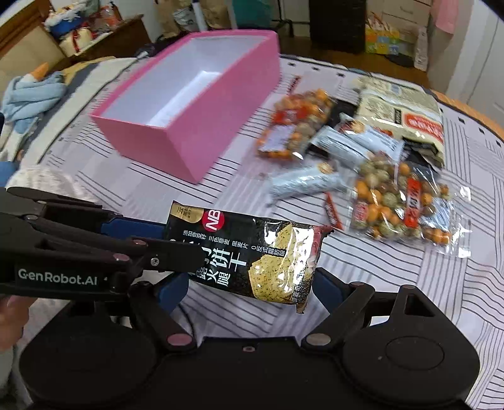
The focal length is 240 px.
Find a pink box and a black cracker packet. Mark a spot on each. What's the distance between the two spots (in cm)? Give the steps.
Pink box: pixel (161, 103), depth ≈ 41.0 cm
Black cracker packet: pixel (260, 258), depth ≈ 13.3 cm
Difference across the image ≈ 31.2 cm
Depth difference = 41.0 - 13.3 = 27.7 cm
Straight-line distance = sqrt(difference across the image^2 + depth difference^2) = sqrt(31.2^2 + 27.7^2) = 41.7 cm
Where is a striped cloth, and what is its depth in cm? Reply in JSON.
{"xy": [366, 264], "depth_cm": 21.8}
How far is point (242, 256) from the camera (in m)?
0.14
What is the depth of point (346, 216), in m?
0.24
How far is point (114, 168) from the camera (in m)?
0.36
